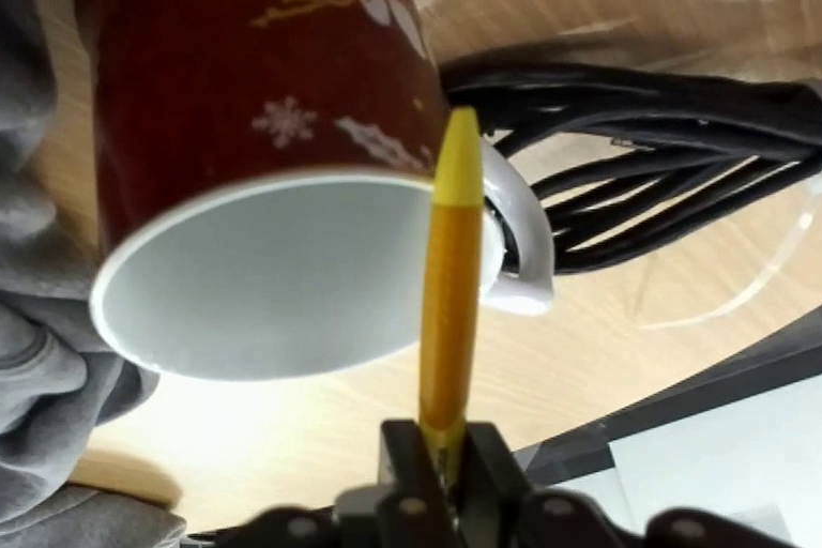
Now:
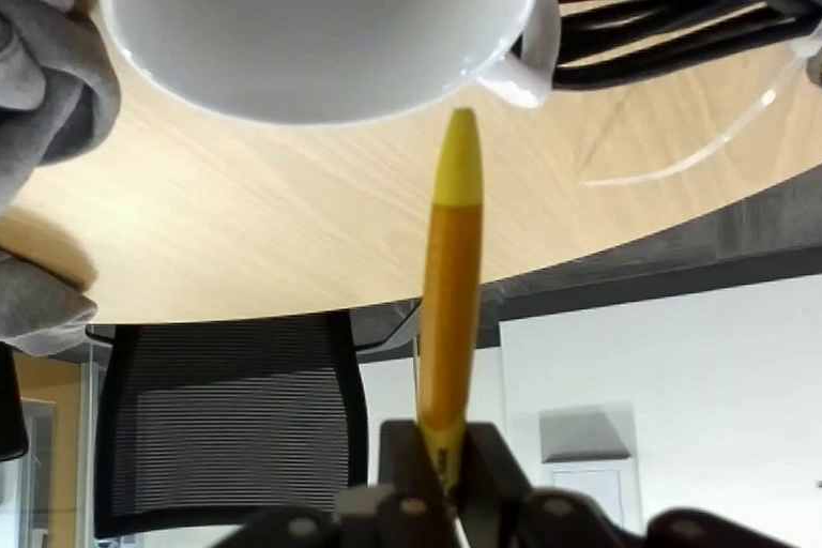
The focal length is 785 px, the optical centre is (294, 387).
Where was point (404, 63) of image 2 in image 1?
[400, 303]
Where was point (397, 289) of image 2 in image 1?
hidden
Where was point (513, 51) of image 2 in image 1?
[507, 268]
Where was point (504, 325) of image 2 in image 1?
[614, 444]
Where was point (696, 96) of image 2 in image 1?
[731, 231]
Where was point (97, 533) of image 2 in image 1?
out of view
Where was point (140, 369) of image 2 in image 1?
out of view
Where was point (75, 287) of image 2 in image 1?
[163, 507]
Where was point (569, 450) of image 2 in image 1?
out of view
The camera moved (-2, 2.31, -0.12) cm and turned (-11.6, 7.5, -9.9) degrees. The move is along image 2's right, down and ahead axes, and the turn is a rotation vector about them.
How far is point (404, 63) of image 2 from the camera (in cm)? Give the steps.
In image 1: (400, 303)
Lens distortion: small
Without the rotation = (400, 303) rotated by (11.6, -7.5, 9.9) degrees = (326, 150)
Shift in y = 150 − 63 = 87 px
Pixels from centre = 150 − 387 = -237 px
Depth = (focal length × move down − pixels from centre × move ahead) ÷ shift = (785 × 2.31 − (-237) × (-0.12)) ÷ 87 = (1813.35 − 28.44) ÷ 87 = 1784.91 ÷ 87 = 20.5 cm
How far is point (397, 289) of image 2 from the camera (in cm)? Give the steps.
In image 1: hidden, so can't triangulate
Estimated depth ≈ 69.9 cm
